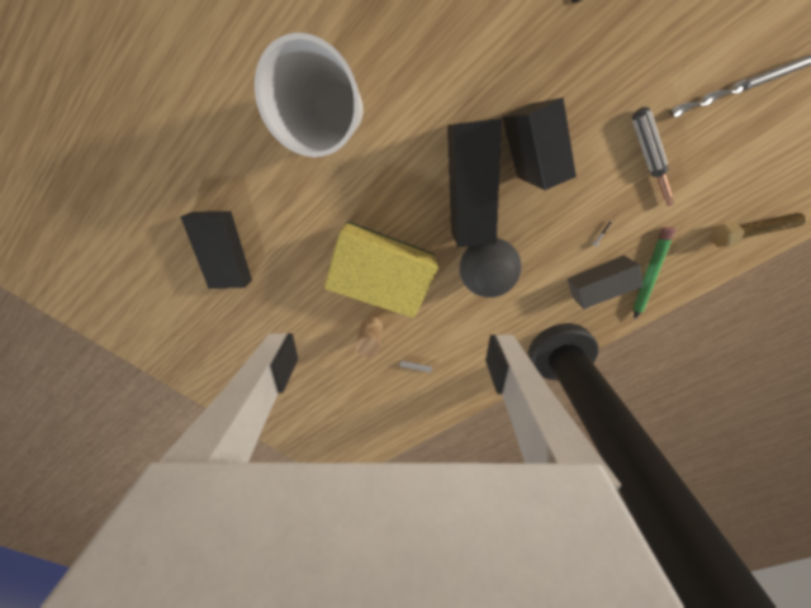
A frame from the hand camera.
How far in front of the tool tip does the box near (217, 248) sit along the approach axis, ignoring sideways offset?

Around 23.1 cm.

How much farther forward along the gripper's pointing direction is the cylinder than the fingertips?

Around 20.6 cm.

If the gripper were to line up with the sponge near (380, 270), would it shift left or right?

Left.

Where is the cup left-right relative to the gripper fingers, and how far?

8.0 cm left.

sideways and vertical correction to aim the gripper at pixel (198, 145)?

20.4 cm left / 5.8 cm up.

What is the Euclidean distance from the gripper fingertips to the block near (474, 180)?

Around 21.4 cm.

Do I correct left or right to get aligned with the ball?

Right.

Across and up/down, how far is the driver bit near (416, 366) from where the TCP is pointing?

2.2 cm right / 23.0 cm down.

